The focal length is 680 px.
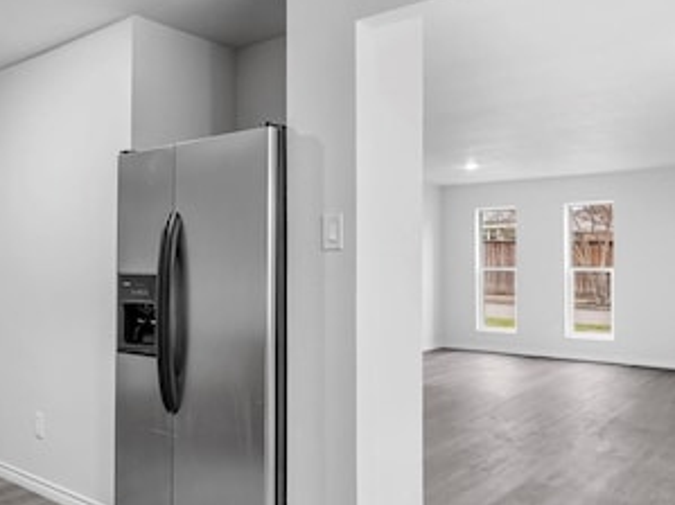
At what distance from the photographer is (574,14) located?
360cm

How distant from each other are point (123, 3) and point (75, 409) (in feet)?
6.96

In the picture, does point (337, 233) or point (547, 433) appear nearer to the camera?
point (337, 233)

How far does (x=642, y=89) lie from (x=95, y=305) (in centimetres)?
408

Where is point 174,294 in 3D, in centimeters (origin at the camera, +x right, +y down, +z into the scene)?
(-73, 18, 292)

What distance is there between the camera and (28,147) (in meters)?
3.80

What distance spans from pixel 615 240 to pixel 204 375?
795cm

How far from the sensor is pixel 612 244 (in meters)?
9.66

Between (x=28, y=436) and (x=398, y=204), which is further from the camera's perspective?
(x=28, y=436)

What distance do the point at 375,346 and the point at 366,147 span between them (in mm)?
756

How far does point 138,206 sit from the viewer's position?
3.13 metres

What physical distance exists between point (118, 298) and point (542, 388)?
5542 mm

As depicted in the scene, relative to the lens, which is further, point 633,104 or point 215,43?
point 633,104

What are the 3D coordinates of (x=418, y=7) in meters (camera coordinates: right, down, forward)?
(0.26, -0.84, 2.40)

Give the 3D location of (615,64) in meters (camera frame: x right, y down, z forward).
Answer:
(1.68, -1.17, 4.53)

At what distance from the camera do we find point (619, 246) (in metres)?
9.57

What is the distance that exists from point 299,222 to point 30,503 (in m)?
2.34

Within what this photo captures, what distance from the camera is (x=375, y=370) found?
2723 mm

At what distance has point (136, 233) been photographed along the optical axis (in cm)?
314

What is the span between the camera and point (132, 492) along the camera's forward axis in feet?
10.3

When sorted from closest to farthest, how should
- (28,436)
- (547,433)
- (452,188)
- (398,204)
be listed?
(398,204)
(28,436)
(547,433)
(452,188)

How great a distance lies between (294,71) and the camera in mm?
2659

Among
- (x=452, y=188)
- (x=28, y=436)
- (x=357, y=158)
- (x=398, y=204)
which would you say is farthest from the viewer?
(x=452, y=188)
